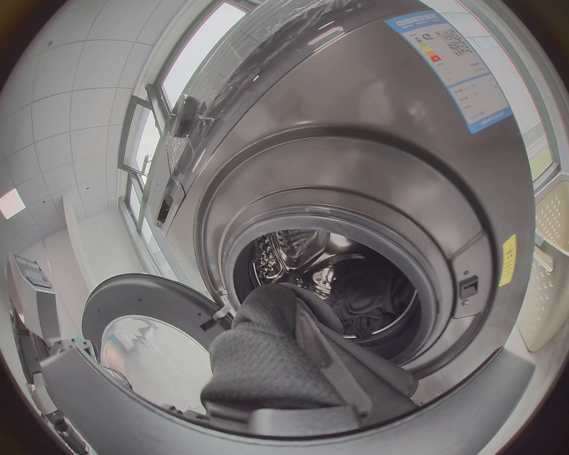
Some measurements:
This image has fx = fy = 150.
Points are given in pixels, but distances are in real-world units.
Between pixel (316, 183) and pixel (307, 247), how far is it?
Answer:
Somewhere around 38.0 cm.
What distance is pixel (316, 183) from the camera at?
Answer:
It's 13.0 cm away.
Check: pixel (339, 300) nearer than 20 cm to camera?
Answer:
no
Is distance camera to pixel (268, 115) smaller than 6 cm?
Answer:
no
